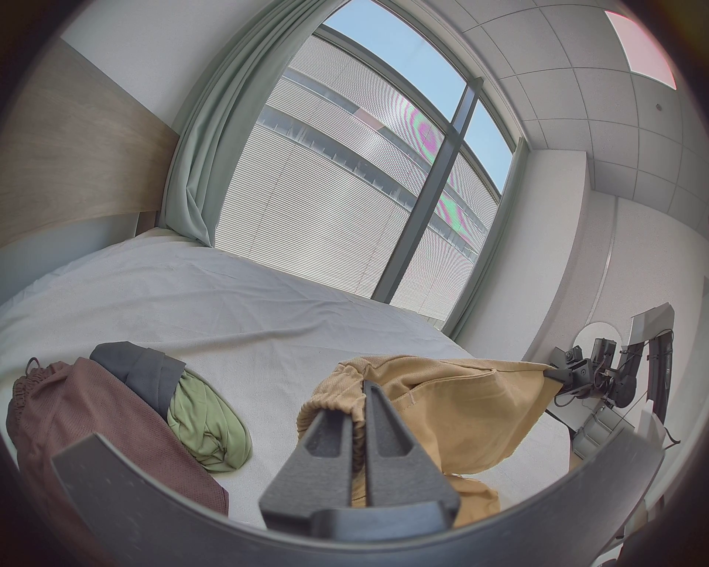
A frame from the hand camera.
Q: I want the one farther from the camera, the surface at (504, 318) or the surface at (387, 179).
A: Looks like the surface at (504, 318).
Q: I want the one farther from the camera, the surface at (424, 333) or the surface at (490, 299).
A: Looks like the surface at (490, 299).
Q: I want the one farther from the camera, the surface at (507, 151) or the surface at (265, 356).
A: Looks like the surface at (507, 151).
